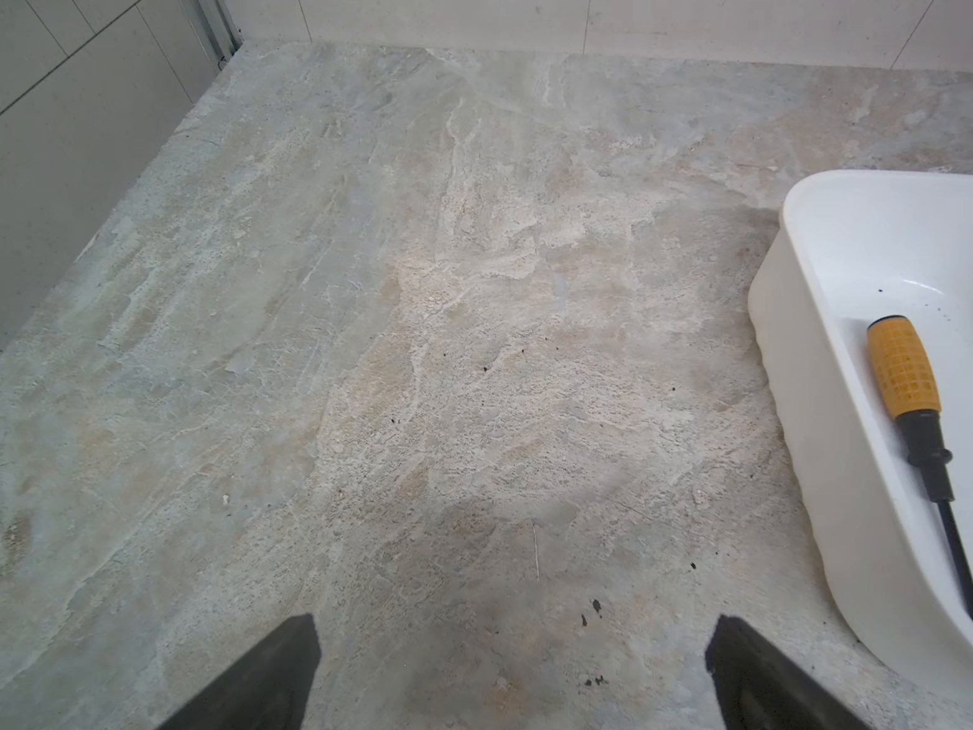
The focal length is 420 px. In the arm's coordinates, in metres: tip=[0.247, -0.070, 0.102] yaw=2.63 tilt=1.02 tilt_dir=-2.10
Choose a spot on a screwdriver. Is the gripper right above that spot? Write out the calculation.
Screwdriver: at (895, 346)
Going straight down, the gripper lands at: (512, 645)
Gap right in the image ≈ 0.205 m
Gap up in the image ≈ 0.125 m
Image right, in the arm's axes = (cos(yaw), sin(yaw)) = (cos(2.63), sin(2.63)) = (-0.872, 0.490)
Image up, in the arm's axes = (-sin(yaw), cos(yaw)) = (-0.490, -0.872)
Move = gap right × image right + gap up × image up = 0.205 × (-0.872, 0.490) + 0.125 × (-0.490, -0.872) = (-0.240, -0.009) m
New position = tip + move = (0.247, -0.070) + (-0.240, -0.009) = (0.007, -0.079) m
Distance to move = √((-0.240)² + (-0.009)²) = 0.240 m
Lined up (within 0.02 m)? 0.240 ≥ 0.02, so no
